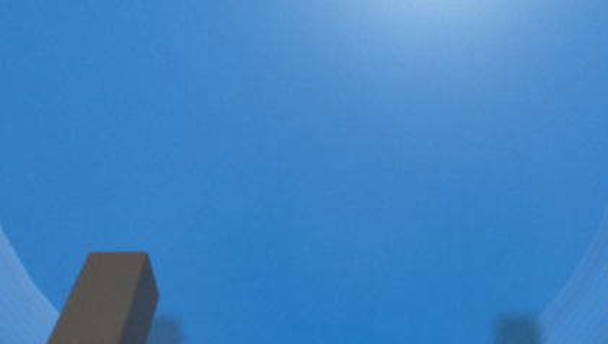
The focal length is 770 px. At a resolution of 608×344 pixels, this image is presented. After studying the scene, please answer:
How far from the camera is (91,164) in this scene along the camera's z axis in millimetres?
185

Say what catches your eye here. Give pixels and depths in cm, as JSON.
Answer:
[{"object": "plate", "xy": [308, 117], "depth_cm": 18.1}]

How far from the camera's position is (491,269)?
0.180 metres

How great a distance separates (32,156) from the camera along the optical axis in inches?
7.32

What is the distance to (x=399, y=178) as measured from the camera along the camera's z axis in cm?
18.0

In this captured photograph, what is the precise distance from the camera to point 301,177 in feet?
0.597

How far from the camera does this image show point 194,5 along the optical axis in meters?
0.181

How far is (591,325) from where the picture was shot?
0.579 ft
